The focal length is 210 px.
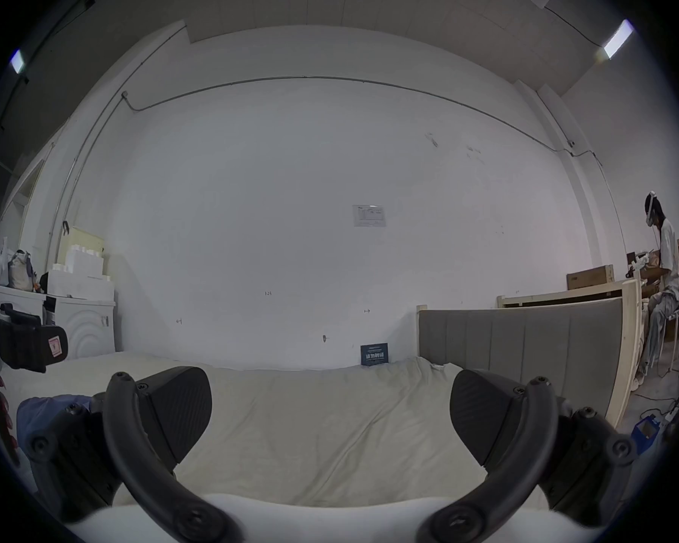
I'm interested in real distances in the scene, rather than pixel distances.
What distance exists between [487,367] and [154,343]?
188.4cm

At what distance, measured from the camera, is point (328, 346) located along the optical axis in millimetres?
1247

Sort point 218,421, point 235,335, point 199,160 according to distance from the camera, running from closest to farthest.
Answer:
point 218,421, point 235,335, point 199,160

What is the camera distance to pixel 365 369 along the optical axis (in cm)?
110.5

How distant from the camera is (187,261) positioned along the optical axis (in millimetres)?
1208

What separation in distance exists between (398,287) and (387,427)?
3.196 feet

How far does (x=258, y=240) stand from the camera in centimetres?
130.0

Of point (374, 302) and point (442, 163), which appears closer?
point (374, 302)

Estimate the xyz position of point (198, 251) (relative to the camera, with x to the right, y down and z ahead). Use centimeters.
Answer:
(-94.3, -12.9, 123.1)

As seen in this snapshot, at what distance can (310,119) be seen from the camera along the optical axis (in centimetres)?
152.0

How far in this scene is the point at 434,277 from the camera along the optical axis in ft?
4.663

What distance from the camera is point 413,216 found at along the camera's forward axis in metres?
1.479

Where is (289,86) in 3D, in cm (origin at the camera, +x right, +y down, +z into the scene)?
(-49.1, -185.0, 158.1)

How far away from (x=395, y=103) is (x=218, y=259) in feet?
7.172

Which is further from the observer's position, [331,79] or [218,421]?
[331,79]

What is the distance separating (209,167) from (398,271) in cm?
161.5

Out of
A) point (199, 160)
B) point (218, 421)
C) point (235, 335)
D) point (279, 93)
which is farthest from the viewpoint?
point (279, 93)

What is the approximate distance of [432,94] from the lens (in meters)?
1.851

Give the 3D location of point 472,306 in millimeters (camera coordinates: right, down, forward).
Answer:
(1013, 270, 1431)

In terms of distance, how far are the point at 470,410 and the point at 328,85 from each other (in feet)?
8.239

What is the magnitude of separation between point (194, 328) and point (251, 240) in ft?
2.273

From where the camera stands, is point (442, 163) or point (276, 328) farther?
point (442, 163)

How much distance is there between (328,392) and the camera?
0.792 meters
